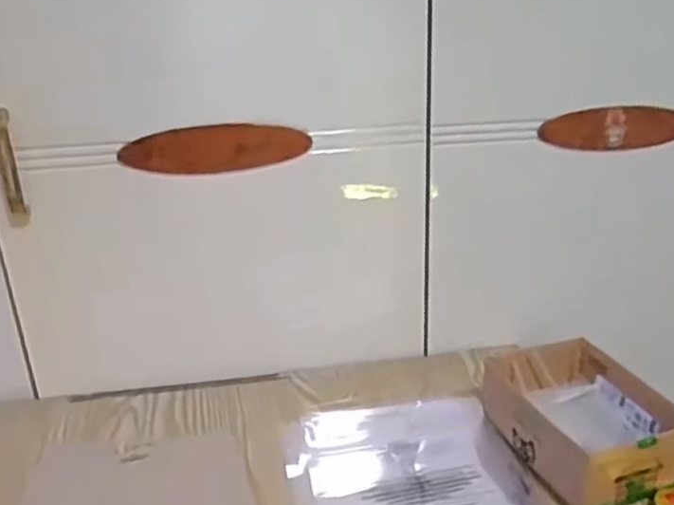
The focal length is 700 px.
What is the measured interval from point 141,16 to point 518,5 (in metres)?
0.557

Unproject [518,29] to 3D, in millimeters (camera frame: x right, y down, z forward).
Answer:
(277, -337, 1073)

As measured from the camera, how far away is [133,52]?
0.777 m

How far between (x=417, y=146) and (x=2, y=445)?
0.551 meters

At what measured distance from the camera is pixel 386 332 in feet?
2.975

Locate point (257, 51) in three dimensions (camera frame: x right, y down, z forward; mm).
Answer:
(-87, -221, 803)

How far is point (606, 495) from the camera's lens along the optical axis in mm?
588

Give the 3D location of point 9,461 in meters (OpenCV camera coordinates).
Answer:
(-0.325, 0.209, 0.710)

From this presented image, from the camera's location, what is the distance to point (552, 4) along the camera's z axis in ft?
3.362

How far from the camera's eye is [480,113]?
1156 millimetres

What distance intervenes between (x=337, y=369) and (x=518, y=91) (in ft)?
1.852

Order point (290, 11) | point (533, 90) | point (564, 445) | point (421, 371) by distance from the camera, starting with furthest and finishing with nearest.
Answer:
point (533, 90) > point (421, 371) > point (290, 11) > point (564, 445)

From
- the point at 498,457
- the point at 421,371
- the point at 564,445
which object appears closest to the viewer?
the point at 564,445

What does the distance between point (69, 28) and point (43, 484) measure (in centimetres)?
45.2

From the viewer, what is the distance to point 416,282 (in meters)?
0.883

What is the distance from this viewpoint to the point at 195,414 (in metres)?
0.782

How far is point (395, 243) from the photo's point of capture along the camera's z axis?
876 mm

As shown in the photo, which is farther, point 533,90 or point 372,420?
point 533,90

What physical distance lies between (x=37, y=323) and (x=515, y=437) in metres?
0.533

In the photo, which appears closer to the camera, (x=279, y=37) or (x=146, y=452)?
(x=146, y=452)

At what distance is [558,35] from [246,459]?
30.39 inches

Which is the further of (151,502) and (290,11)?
(290,11)

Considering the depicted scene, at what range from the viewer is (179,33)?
0.785 m
